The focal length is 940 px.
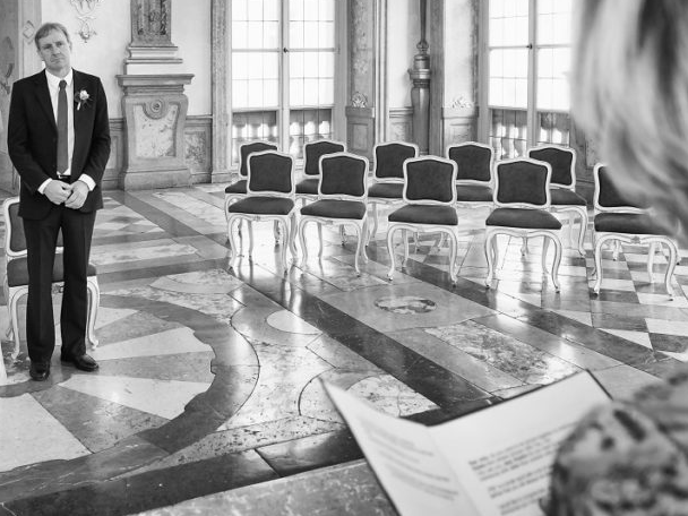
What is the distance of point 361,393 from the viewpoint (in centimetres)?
423

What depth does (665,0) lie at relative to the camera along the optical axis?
0.61 metres

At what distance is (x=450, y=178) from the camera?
680cm

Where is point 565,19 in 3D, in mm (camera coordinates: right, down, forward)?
(2687, -2904, 11558)

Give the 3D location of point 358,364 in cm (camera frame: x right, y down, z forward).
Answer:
(7, 52, 465)

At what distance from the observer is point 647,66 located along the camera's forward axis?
614 mm

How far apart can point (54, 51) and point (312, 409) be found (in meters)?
1.94

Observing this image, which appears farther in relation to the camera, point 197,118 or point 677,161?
point 197,118

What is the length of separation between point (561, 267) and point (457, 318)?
73.2 inches

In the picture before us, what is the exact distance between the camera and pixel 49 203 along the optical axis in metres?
4.19

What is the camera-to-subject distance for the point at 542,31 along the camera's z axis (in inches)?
463

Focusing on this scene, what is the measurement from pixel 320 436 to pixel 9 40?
8.45 m

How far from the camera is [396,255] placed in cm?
744

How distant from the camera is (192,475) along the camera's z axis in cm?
326

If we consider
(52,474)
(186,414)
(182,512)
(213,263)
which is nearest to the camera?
(182,512)

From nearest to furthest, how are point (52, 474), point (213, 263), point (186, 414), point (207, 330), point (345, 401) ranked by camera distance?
point (345, 401), point (52, 474), point (186, 414), point (207, 330), point (213, 263)

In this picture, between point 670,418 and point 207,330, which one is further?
point 207,330

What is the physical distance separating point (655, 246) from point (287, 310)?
10.3 ft

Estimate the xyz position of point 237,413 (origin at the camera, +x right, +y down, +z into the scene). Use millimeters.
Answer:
(-447, 648, 3932)

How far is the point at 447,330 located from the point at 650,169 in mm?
4686

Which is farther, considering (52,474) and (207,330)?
(207,330)

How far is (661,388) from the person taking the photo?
0.58m

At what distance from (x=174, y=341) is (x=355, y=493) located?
10.3 ft
